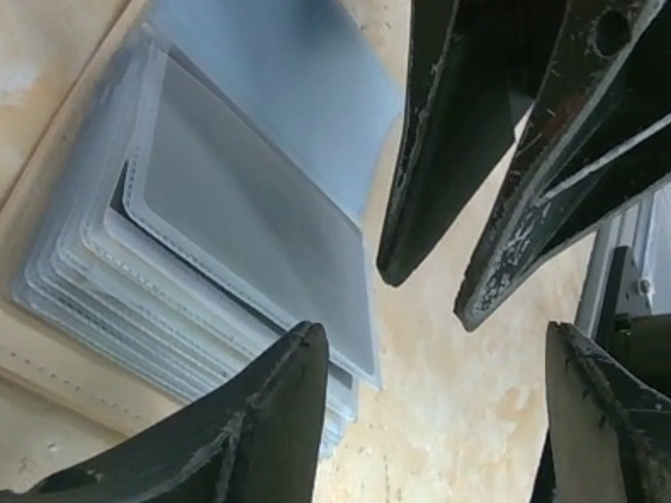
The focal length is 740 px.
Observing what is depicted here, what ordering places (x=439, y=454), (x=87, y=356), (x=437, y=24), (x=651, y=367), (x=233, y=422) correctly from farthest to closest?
1. (x=651, y=367)
2. (x=439, y=454)
3. (x=437, y=24)
4. (x=87, y=356)
5. (x=233, y=422)

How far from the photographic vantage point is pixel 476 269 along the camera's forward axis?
17.8 centimetres

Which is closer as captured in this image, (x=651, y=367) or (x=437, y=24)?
(x=437, y=24)

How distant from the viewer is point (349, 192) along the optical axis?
24.4cm

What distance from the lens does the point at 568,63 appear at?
0.158 metres

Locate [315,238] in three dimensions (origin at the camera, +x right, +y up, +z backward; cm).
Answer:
(-0.5, 0.4, -20.8)

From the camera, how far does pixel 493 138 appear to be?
208 mm

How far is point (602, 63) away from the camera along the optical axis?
5.99 inches

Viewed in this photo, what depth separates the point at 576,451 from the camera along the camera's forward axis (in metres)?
0.104

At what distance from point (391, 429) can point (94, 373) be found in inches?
4.93

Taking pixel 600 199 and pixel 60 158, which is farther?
pixel 600 199

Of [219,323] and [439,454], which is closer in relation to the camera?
[219,323]

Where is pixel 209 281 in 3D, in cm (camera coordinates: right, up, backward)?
(-2.7, -0.6, -16.6)

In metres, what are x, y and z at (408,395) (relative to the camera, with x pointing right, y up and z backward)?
(0.027, -0.052, -0.265)

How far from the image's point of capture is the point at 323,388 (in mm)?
139

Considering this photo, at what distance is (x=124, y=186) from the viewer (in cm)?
15.2

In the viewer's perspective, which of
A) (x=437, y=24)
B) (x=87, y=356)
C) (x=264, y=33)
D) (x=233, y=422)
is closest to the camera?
(x=233, y=422)

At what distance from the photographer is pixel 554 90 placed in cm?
16.2

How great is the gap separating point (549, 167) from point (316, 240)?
70mm

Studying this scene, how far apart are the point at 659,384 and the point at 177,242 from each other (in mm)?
369

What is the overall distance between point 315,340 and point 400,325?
14.0cm

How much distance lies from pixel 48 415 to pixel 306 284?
0.068 m

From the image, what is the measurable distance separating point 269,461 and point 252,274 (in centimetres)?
8.4
